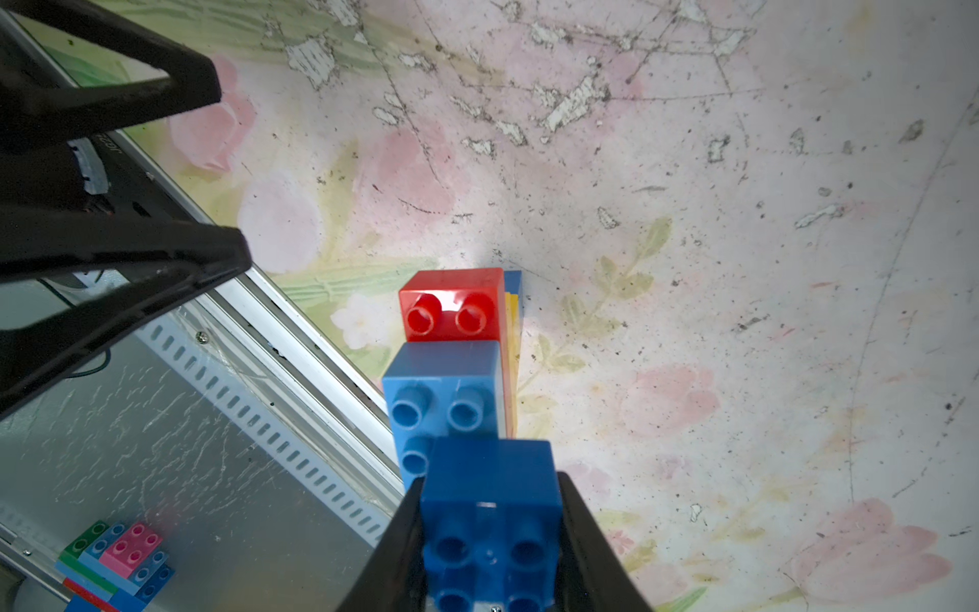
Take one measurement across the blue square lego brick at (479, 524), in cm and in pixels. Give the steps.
Actual size ≈ 3.1 cm
Opposite edges: (423, 524), (560, 524)
Apparent size = 560 - 423 = 137 px
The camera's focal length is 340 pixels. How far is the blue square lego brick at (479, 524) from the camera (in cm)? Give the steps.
Depth = focal length * actual size / apparent size = 340 * 3.1 / 137 = 7.7 cm
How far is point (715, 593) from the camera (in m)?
0.301
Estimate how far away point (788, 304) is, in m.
0.206
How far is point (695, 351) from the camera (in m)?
0.224
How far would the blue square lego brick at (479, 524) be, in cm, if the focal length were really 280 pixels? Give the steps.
Depth = focal length * actual size / apparent size = 280 * 3.1 / 137 = 6.3 cm
